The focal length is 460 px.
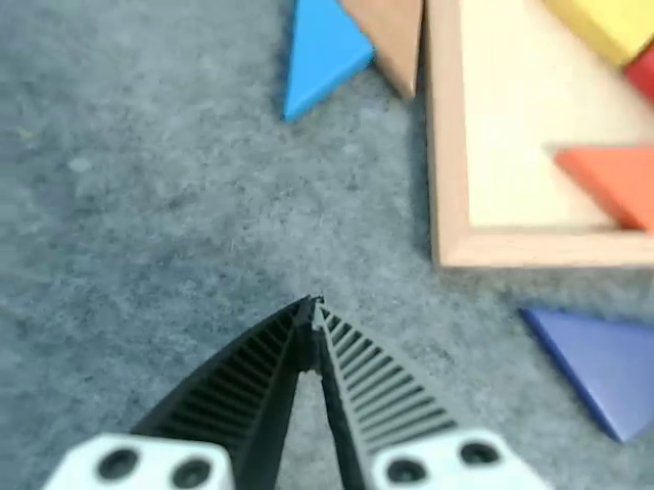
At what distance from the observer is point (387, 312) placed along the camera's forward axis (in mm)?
142

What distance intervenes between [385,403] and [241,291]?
6.9 cm

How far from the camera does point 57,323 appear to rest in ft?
0.457

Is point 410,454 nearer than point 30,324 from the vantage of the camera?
Yes

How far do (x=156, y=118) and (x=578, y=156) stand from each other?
12.9 cm

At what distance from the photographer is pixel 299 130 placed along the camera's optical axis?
14.5 centimetres

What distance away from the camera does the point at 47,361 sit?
13.8 cm

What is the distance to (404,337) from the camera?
142mm

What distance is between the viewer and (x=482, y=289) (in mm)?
144

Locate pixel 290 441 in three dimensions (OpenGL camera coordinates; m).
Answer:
(-0.011, -0.058, -0.137)

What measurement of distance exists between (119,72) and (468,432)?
139 millimetres

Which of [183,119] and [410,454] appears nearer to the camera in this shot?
[410,454]

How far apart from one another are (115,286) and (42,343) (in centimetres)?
2.7

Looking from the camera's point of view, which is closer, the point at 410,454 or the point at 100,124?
the point at 410,454

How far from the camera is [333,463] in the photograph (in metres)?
0.137

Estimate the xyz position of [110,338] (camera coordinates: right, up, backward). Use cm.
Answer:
(-6.5, -2.8, -14.0)

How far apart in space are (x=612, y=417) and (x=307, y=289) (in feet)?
0.317

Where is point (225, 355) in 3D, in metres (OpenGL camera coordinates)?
(-0.022, -0.025, -0.102)

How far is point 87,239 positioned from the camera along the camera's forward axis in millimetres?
141

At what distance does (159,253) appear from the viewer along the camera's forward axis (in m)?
0.142

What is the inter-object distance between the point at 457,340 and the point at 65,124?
137 millimetres
